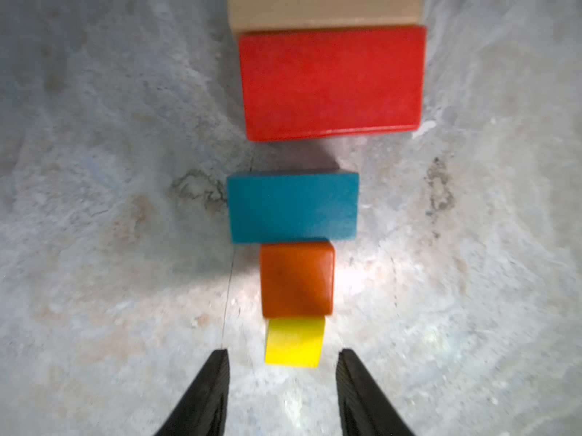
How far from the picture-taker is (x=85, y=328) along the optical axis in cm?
12.5

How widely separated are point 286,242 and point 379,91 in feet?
0.192

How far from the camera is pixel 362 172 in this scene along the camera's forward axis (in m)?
0.116

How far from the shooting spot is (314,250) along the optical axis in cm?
9.5

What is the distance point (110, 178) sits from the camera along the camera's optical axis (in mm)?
108

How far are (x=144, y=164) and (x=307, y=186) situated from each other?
0.243 feet

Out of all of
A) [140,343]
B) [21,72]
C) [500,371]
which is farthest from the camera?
[500,371]

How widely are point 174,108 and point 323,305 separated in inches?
3.94

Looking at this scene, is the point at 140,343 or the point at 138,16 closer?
the point at 138,16

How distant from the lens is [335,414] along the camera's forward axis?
0.152 m

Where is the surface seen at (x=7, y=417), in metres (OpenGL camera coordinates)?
(-0.169, -0.112, -0.136)

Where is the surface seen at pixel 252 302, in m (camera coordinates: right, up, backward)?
(-0.021, -0.042, -0.128)

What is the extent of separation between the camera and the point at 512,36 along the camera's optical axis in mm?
106

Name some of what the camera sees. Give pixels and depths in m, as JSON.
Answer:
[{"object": "teal cuboid", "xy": [293, 206], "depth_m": 0.094}, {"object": "red cuboid", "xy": [331, 80], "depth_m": 0.079}, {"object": "yellow cube", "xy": [295, 342], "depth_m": 0.106}, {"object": "orange cube", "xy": [297, 278], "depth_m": 0.097}]

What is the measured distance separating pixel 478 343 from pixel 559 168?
95 millimetres

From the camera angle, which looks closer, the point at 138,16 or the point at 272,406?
the point at 138,16

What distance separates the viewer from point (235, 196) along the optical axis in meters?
0.091

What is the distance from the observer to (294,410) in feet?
0.489
